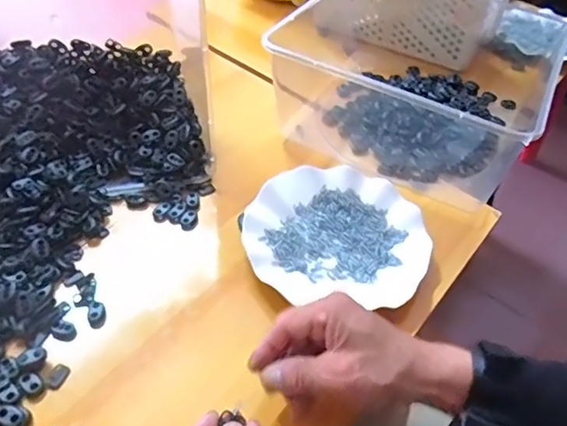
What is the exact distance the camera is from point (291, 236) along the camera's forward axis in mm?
543

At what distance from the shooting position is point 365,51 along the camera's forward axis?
0.82m

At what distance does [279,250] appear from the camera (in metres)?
0.53

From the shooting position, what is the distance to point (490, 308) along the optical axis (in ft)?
3.79

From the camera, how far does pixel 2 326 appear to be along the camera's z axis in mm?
467

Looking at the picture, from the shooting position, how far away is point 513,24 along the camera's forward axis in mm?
869

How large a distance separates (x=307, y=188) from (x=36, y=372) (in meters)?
0.30

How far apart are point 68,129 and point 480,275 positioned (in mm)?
940

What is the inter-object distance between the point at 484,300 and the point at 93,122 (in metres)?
0.92

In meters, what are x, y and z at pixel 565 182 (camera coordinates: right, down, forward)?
(0.753, -0.083, 1.362)

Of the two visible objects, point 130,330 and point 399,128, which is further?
point 399,128

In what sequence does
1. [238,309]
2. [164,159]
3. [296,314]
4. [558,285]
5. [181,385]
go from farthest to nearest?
[558,285] > [164,159] > [238,309] > [181,385] > [296,314]

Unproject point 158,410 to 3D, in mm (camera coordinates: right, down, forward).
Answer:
(-96, 151, 438)

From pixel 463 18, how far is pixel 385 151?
0.854 ft

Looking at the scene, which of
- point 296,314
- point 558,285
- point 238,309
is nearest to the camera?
point 296,314

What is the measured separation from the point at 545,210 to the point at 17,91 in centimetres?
127.4

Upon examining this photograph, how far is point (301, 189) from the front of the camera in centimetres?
58.1

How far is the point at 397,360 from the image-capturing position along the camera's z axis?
369 mm

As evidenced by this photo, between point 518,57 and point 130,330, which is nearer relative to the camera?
point 130,330

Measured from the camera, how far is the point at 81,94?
0.60m

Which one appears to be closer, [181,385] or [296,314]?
[296,314]

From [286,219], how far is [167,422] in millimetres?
219

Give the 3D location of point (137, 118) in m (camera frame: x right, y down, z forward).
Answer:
(-0.165, -0.109, 0.605)
